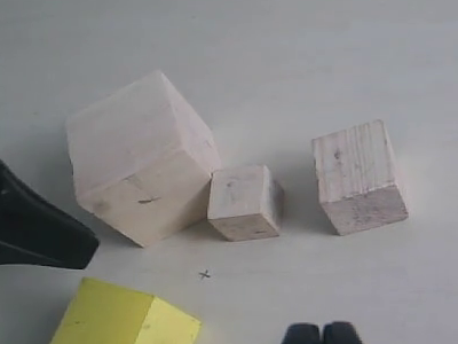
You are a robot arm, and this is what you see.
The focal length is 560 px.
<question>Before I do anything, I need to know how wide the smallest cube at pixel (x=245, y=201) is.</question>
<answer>approx. 53 mm</answer>
